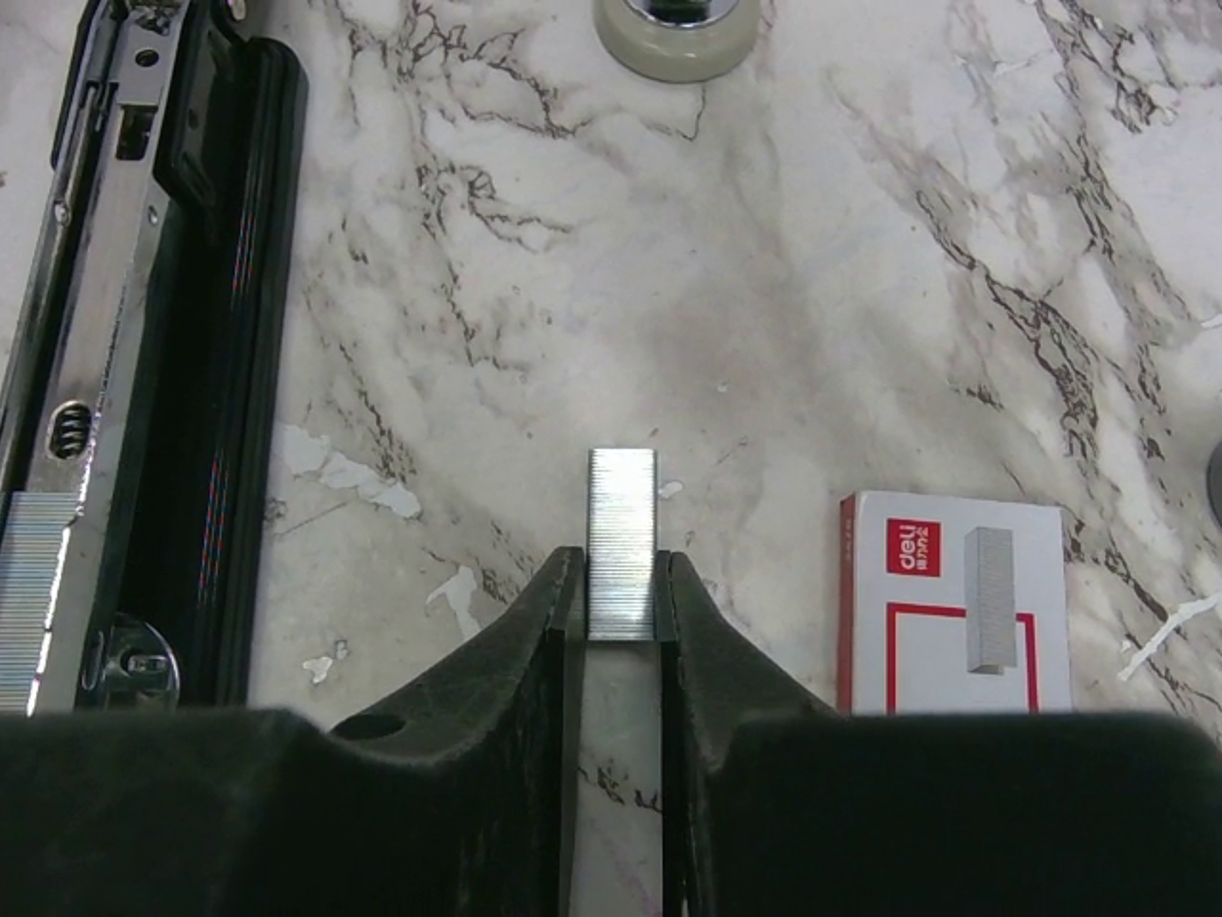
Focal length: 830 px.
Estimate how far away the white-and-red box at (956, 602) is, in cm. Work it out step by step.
Physical span ≈ 4.0 cm
Edge pixels: (841, 602), (1064, 602)
Span in the image = 1064 - 841 = 223 px
Depth = focal length · physical span / span in the image = 830 · 4.0 / 223 = 14.9 cm
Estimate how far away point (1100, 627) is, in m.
0.16
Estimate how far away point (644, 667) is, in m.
0.15
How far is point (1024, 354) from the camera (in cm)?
17.2
